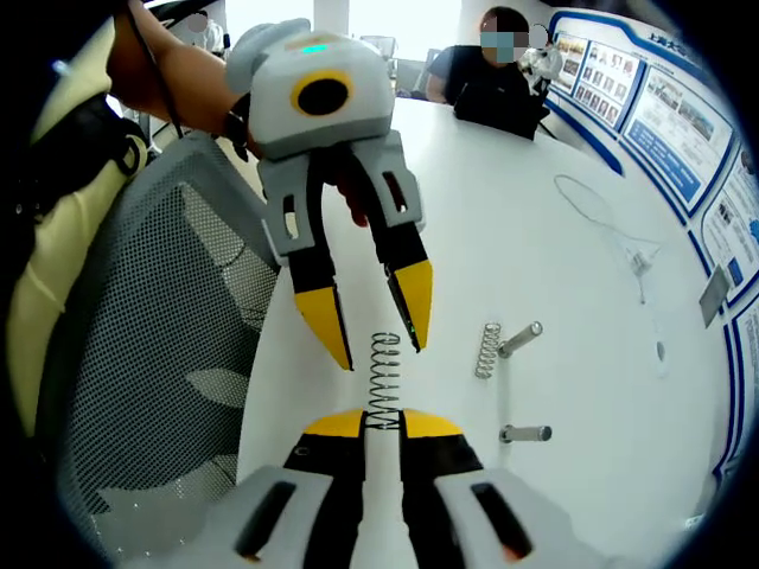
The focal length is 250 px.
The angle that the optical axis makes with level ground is 59°.
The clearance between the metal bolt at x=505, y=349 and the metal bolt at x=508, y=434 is 6.4 cm.
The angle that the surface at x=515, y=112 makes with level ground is 88°.
